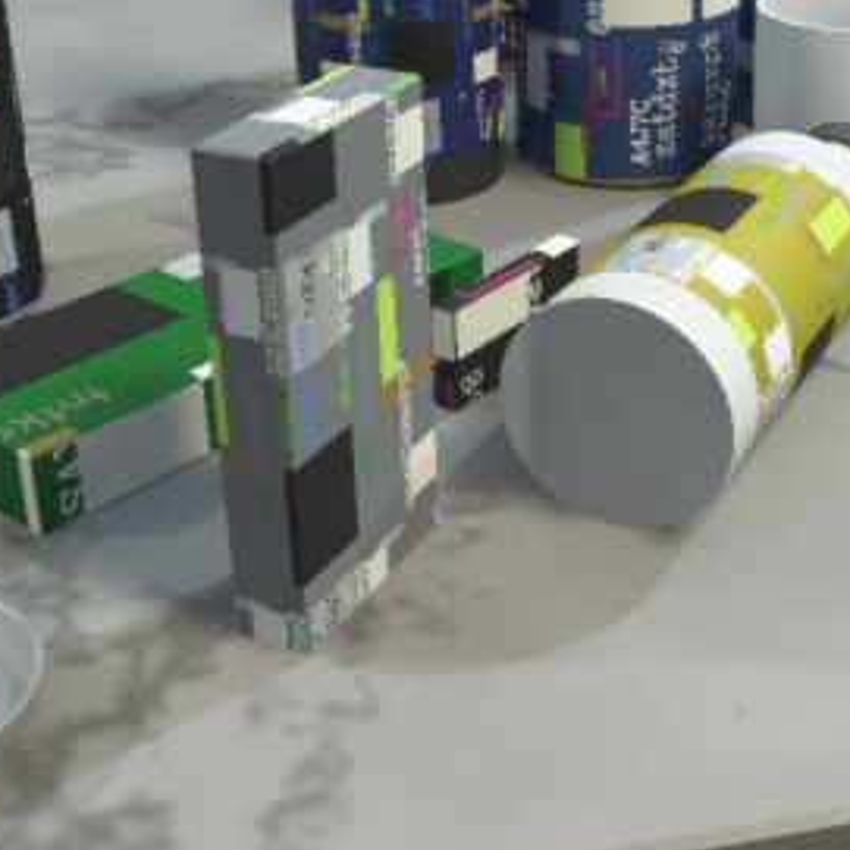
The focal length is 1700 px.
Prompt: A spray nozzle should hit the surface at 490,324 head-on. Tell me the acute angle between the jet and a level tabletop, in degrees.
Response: 0

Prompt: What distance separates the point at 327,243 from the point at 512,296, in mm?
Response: 123

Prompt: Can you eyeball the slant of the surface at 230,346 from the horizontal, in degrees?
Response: 90

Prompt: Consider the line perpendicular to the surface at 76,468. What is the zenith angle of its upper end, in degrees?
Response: 90

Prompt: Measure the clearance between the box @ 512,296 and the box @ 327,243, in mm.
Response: 47

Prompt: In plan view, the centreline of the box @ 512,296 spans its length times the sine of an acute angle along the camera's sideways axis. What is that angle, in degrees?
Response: 40

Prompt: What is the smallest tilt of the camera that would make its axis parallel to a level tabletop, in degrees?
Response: 29

